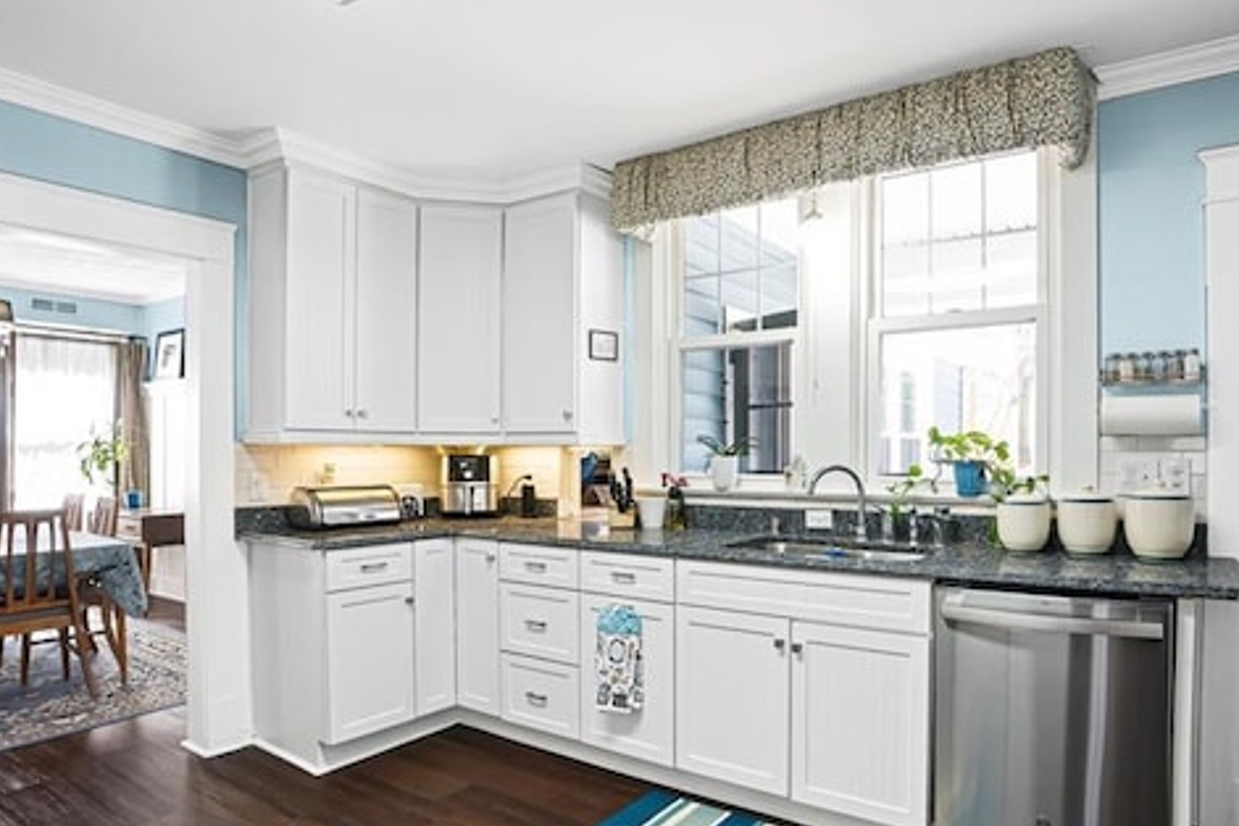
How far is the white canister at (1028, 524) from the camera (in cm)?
269.7
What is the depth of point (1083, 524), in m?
2.594
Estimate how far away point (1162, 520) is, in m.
2.461
